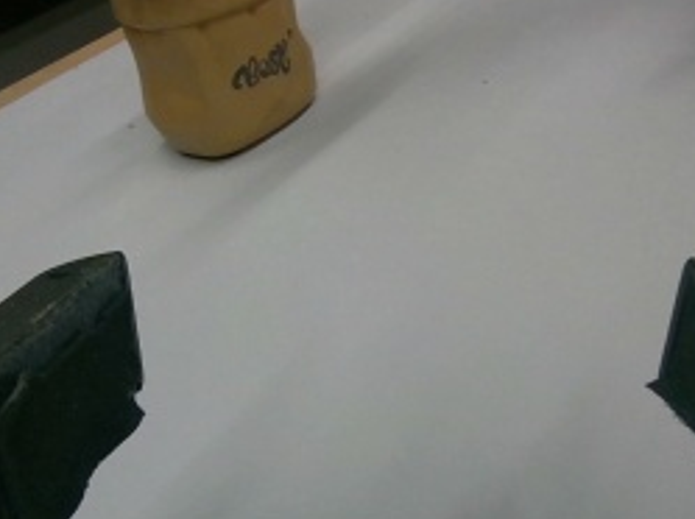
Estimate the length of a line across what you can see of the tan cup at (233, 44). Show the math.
Physical size ≈ 7.4 cm
Opposite edges: (140, 74), (297, 24)
Size in the image = √((297 − 140)² + (74 − 24)²) = 165 px
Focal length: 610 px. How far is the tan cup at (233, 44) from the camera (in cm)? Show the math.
Distance from the camera = focal length × physical size / size in the image = 610 × 7.4 / 165 = 27.4 cm
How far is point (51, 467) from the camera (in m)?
0.076
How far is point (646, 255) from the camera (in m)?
0.191
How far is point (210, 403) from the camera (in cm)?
18.1
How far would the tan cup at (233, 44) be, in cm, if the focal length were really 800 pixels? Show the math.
Distance from the camera = focal length × physical size / size in the image = 800 × 7.4 / 165 = 35.9 cm
